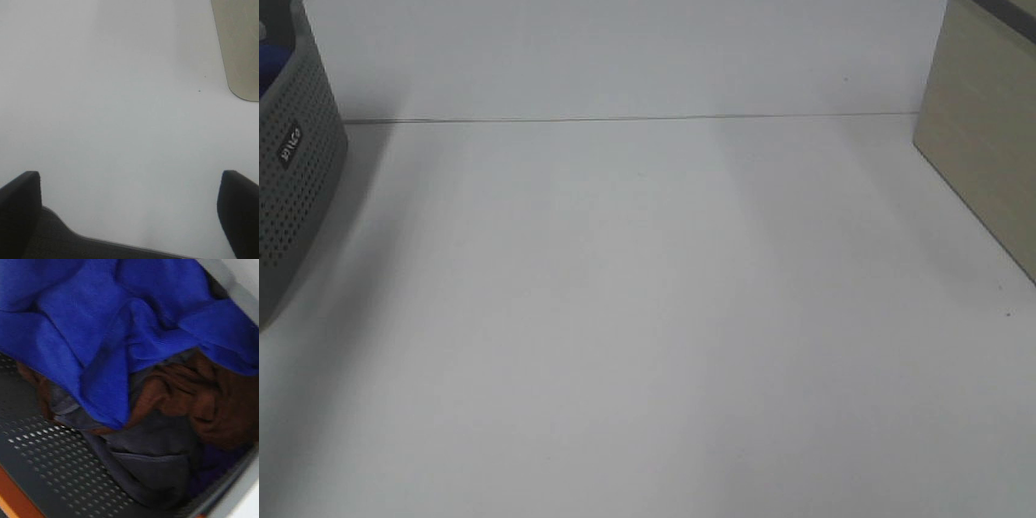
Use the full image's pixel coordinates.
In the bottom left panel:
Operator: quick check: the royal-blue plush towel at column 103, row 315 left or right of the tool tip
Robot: left
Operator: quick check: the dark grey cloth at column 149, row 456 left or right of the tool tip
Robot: right
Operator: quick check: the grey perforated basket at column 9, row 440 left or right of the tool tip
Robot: left
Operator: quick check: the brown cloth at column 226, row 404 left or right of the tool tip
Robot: right
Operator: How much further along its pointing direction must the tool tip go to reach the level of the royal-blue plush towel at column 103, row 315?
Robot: 328 mm
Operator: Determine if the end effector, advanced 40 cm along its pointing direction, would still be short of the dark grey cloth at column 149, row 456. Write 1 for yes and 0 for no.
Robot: 0
